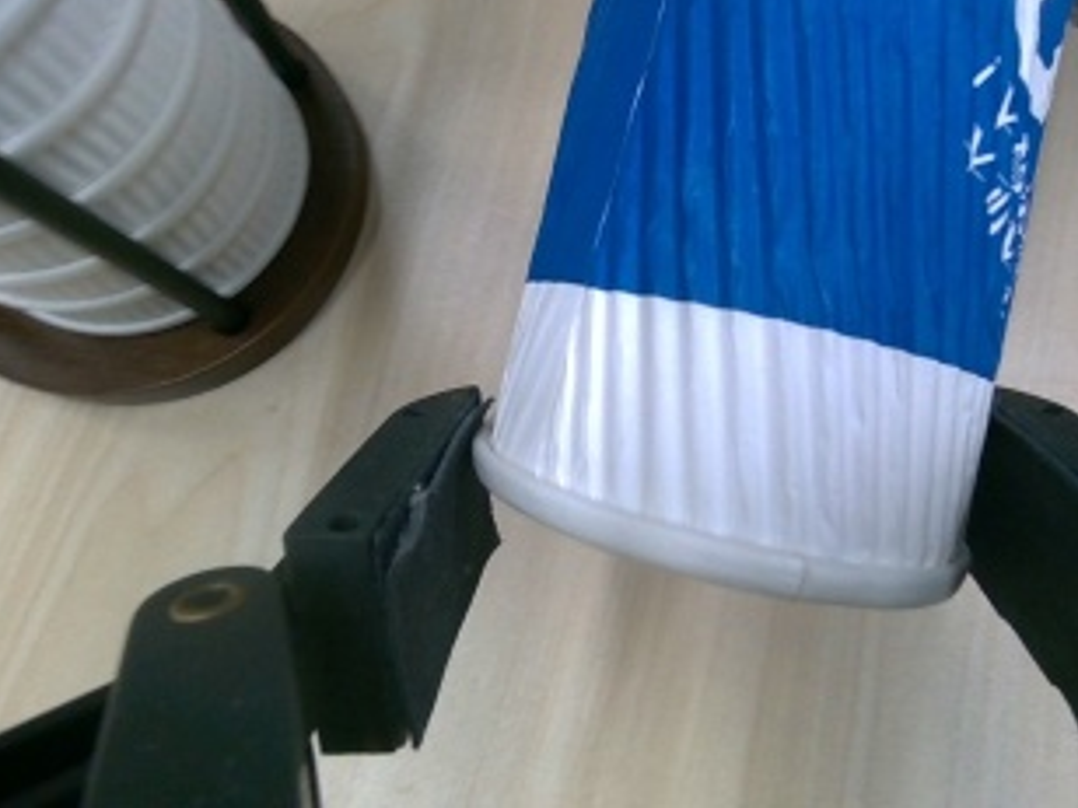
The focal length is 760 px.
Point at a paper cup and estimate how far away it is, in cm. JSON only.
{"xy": [736, 431], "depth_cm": 6.9}
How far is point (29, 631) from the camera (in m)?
0.166
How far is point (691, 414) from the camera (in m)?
0.069
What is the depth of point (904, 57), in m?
0.067
